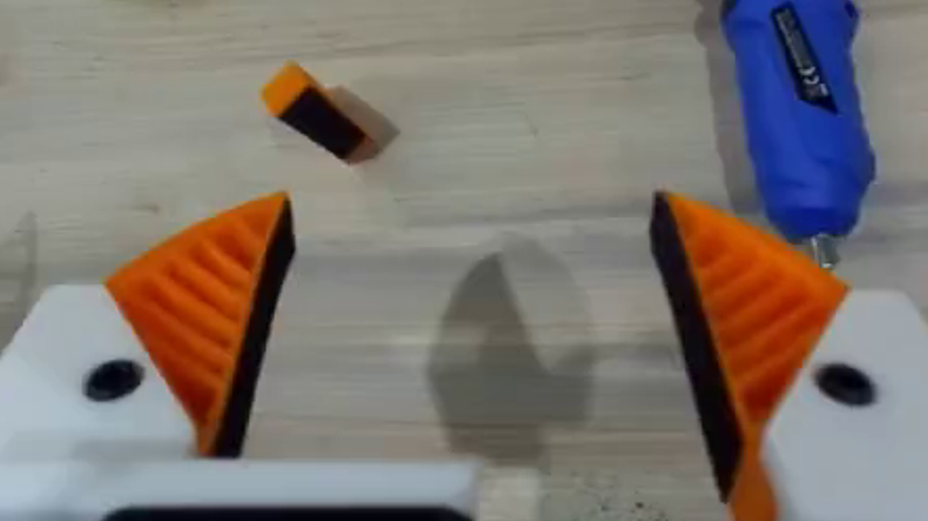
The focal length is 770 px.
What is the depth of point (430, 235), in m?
0.373
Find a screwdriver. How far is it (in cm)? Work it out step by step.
Location: (790, 9)
Edge pixels: (727, 44), (858, 16)
Apparent size = √((858 - 727)² + (44 - 16)²) = 134 px
Real size ≈ 5.6 cm
Distance from the camera = focal length · real size / apparent size = 770 · 5.6 / 134 = 32.2 cm
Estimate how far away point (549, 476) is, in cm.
34.0
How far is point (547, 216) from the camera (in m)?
0.364
